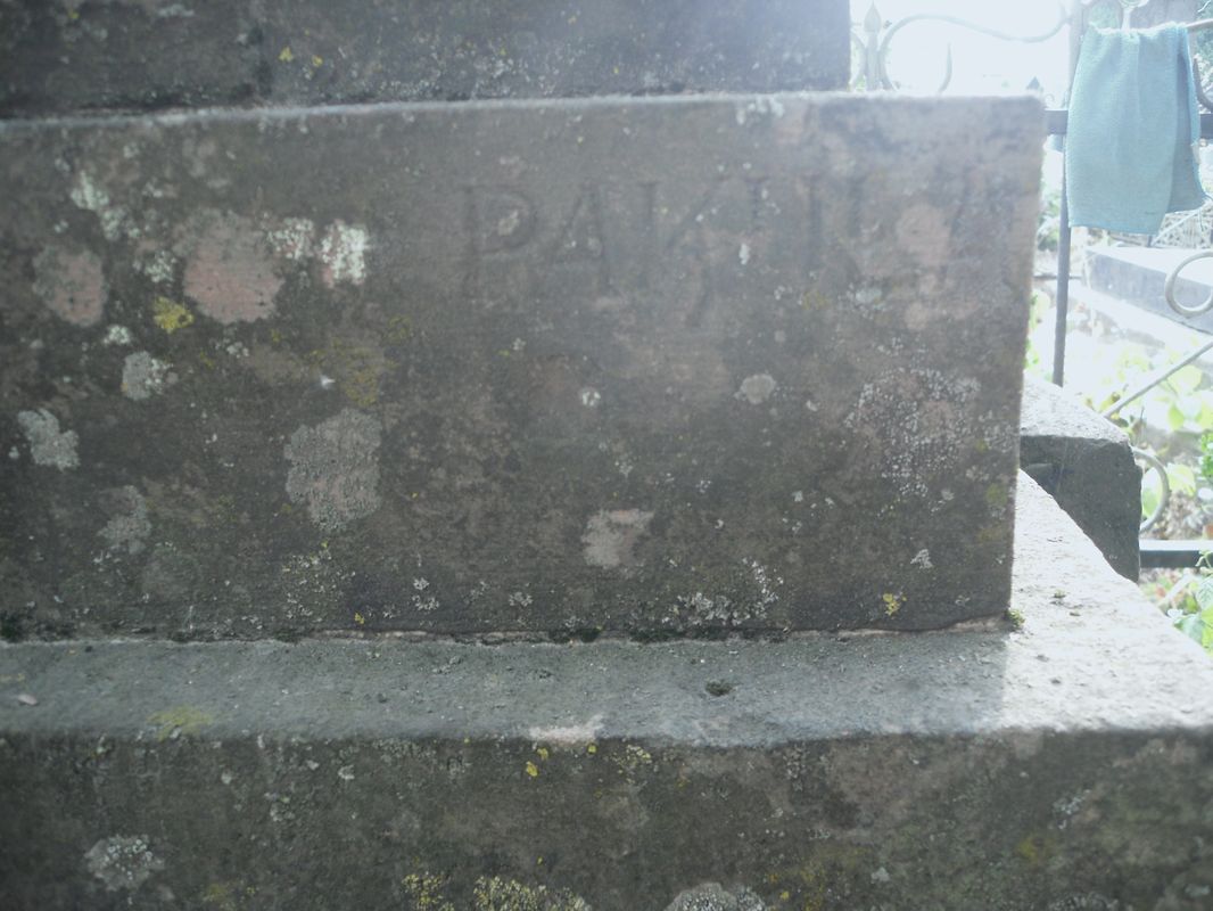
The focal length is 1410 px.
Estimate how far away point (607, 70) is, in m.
0.703
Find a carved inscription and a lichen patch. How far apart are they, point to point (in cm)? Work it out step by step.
Carved inscription: at (621, 236), depth ~ 69.1 cm
Lichen patch: at (336, 469), depth ~ 73.0 cm
Gap in the image plane ~ 18.6 cm
Depth gap = 73.0 - 69.1 = 3.9 cm
Total distance = sqrt(gap in the image plane**2 + depth gap**2) = sqrt(18.6**2 + 3.9**2) = 19.0 cm
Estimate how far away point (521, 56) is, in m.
0.702
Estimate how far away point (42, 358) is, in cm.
72.2
